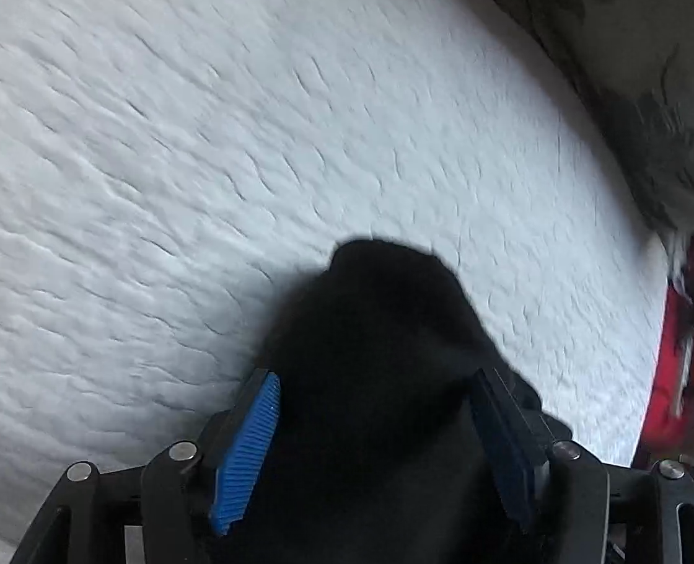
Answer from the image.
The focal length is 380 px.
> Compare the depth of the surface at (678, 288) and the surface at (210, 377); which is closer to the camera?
The surface at (210, 377)
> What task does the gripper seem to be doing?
It seems to be picking up or handling a black cloth item on a white quilted surface.
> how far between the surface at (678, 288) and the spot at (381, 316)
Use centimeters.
99.1 centimeters
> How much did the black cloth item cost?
Can't tell from the photo.
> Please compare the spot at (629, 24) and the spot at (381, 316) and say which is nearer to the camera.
The spot at (381, 316)
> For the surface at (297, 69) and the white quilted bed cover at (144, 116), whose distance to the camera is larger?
The surface at (297, 69)
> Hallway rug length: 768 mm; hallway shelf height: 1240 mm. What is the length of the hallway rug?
768 mm
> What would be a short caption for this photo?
Gripper over black fabric on white quilting
